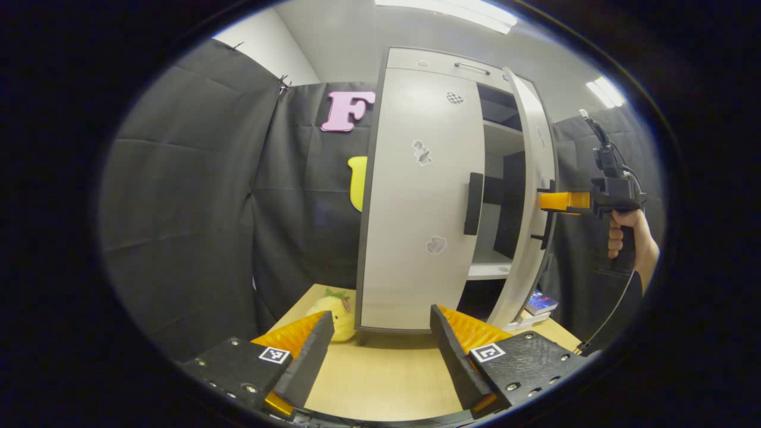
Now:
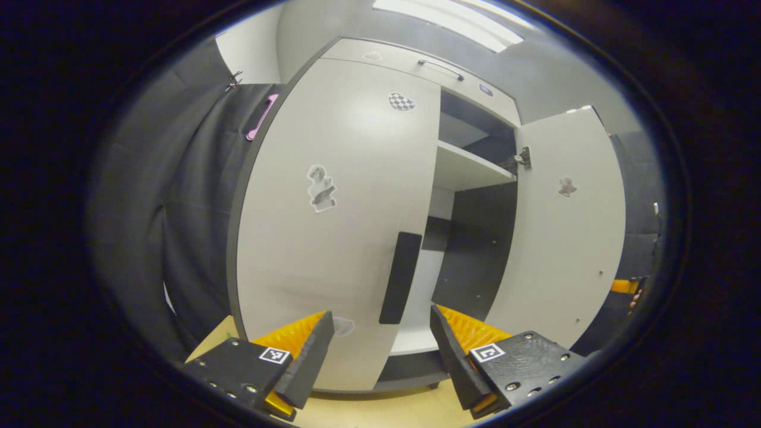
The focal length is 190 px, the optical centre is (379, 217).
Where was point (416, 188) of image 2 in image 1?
[474, 151]
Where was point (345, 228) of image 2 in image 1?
[438, 175]
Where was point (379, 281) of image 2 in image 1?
[460, 209]
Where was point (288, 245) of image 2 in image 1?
[404, 188]
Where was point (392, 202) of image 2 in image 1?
[462, 160]
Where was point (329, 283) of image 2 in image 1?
[430, 211]
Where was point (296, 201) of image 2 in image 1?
[407, 161]
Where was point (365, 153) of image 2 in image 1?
[442, 132]
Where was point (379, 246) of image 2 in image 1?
[458, 186]
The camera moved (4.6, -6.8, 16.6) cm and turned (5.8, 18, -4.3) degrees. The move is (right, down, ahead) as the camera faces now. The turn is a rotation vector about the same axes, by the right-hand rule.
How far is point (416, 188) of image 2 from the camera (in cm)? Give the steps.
Match in image 1: (474, 151)
Lens distortion: too large to triangulate
Estimated depth ≈ 25.2 cm
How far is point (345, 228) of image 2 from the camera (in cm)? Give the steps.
Match in image 1: (438, 175)
Lens distortion: too large to triangulate
Estimated depth ≈ 22.8 cm
